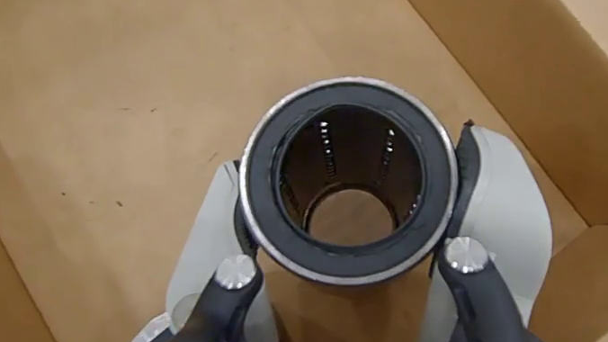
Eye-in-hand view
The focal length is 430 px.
How wide is the black-rimmed steel cylindrical bearing at (342, 134), so I know how far to open the claw? Tell me briefly. -> 5.2 cm or so.
